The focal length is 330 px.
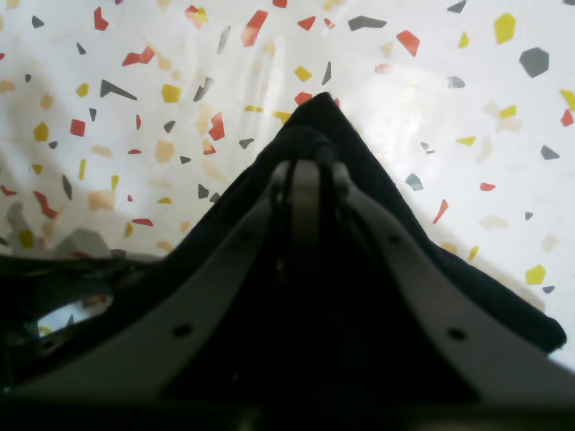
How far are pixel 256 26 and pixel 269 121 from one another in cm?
5.3

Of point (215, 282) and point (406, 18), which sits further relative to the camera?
point (406, 18)

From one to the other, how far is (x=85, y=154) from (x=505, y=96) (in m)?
0.247

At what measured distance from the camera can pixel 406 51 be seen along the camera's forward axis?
170 millimetres

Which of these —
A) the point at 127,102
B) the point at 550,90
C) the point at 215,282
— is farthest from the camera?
the point at 127,102

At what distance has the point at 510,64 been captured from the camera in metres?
0.160

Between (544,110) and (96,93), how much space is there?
0.256 metres

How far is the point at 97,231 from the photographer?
22.2 cm

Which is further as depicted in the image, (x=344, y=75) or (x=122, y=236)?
(x=122, y=236)

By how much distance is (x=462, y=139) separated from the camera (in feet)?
0.555

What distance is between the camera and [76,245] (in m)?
0.226

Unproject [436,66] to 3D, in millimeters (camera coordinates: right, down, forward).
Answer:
(80, -79, 168)

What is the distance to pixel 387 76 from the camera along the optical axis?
0.569 feet

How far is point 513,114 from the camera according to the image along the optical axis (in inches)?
6.39

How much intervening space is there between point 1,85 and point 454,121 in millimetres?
278

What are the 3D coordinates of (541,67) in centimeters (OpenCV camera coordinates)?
(13.1, -7.6, 15.7)

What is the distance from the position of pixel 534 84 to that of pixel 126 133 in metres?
0.232

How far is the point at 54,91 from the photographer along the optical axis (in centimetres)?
21.6

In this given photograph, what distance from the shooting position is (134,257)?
0.719 ft

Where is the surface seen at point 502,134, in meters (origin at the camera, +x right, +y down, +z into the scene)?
(0.115, -0.043, 0.165)

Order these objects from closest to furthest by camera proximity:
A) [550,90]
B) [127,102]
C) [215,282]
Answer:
1. [215,282]
2. [550,90]
3. [127,102]

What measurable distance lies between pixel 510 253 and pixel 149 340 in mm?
185
